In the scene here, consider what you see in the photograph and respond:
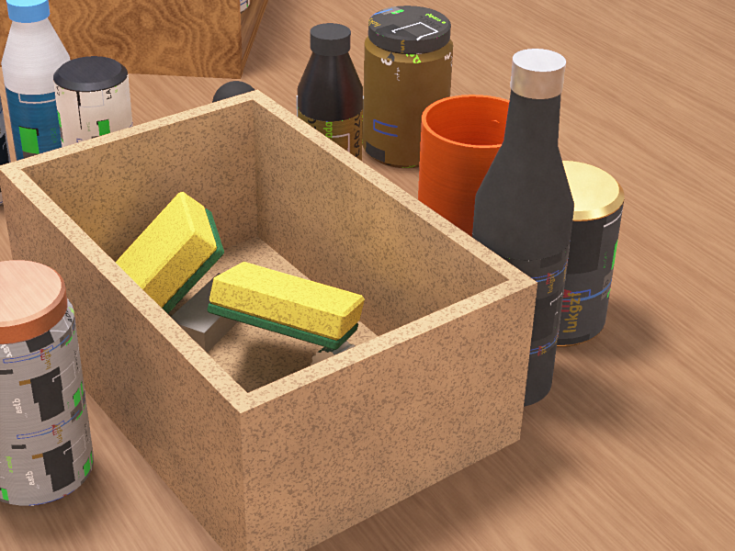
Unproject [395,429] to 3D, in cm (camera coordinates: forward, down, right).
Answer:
(72.4, 8.7, 1.6)

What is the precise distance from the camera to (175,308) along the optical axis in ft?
2.990

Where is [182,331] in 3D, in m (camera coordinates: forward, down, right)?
(0.696, 0.030, -0.100)

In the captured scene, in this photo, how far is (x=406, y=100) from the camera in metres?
1.045

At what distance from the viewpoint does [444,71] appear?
1.045m

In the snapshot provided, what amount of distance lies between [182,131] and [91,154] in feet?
0.228

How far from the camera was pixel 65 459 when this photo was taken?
2.423 feet

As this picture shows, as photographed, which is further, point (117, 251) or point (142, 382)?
point (117, 251)

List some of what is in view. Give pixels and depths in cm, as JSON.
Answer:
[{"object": "bottle", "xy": [532, 203], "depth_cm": 75.1}, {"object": "jar", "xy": [403, 80], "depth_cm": 103.5}]

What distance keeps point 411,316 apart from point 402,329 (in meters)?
0.144

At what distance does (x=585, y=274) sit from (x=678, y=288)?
0.427ft

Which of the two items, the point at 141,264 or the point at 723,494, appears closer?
the point at 723,494

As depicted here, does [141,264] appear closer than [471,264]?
No

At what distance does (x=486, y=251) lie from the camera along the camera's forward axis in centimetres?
76.6

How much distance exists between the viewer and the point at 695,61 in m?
1.274

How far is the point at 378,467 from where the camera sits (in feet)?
2.402

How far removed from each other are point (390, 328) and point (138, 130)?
0.220 meters

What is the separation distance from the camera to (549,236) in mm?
762
